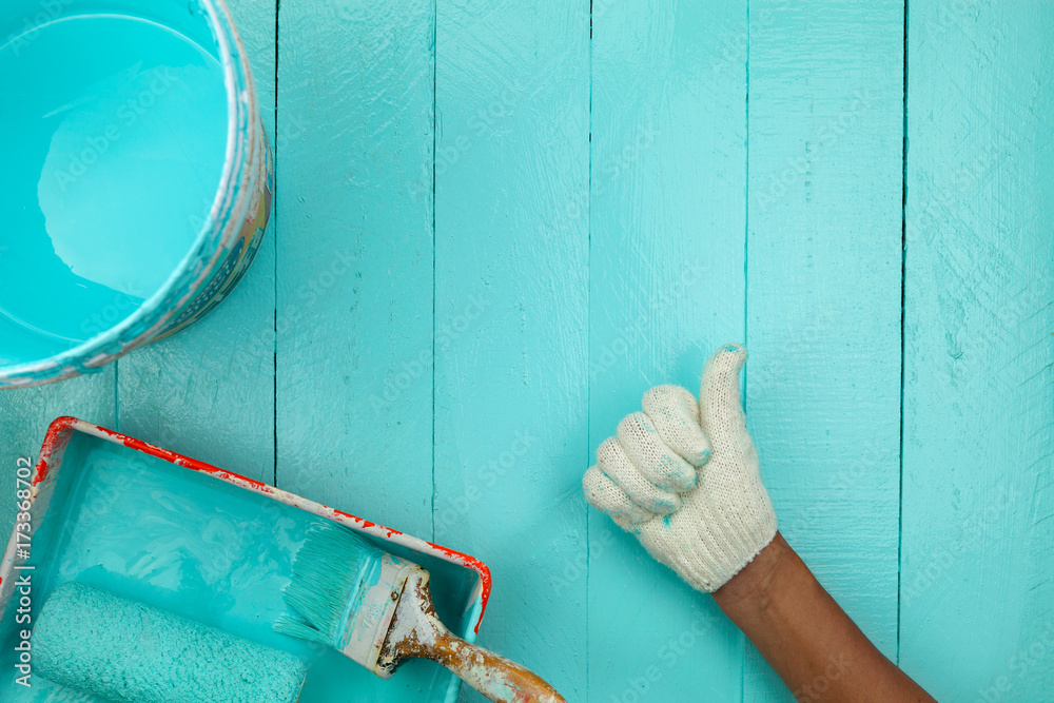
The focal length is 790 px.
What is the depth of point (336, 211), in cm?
55.1
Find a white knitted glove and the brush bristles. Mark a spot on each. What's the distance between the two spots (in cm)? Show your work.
White knitted glove: pixel (687, 477), depth ≈ 50.9 cm
Brush bristles: pixel (325, 583), depth ≈ 50.4 cm
Difference in the image plane ≈ 24.2 cm
Depth difference = 50.9 - 50.4 = 0.5 cm
Straight-line distance = sqrt(difference in the image plane^2 + depth difference^2) = sqrt(24.2^2 + 0.5^2) = 24.2 cm
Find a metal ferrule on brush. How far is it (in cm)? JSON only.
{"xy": [374, 612], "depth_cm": 49.1}
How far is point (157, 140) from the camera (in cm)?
45.7
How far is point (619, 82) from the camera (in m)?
0.551
